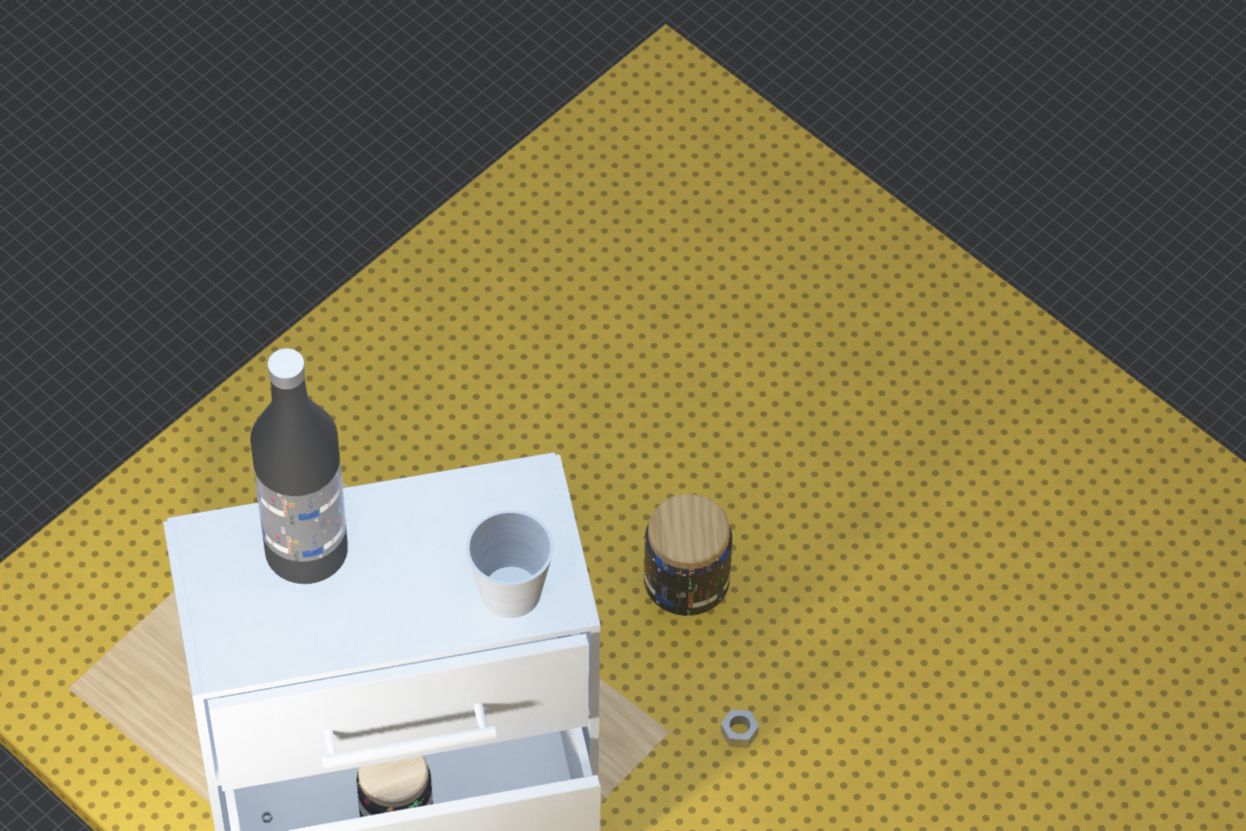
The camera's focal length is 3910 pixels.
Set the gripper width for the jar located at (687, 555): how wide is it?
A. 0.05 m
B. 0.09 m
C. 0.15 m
B
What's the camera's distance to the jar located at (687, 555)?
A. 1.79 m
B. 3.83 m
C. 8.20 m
B
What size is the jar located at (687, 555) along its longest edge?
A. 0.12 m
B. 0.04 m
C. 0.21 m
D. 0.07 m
A
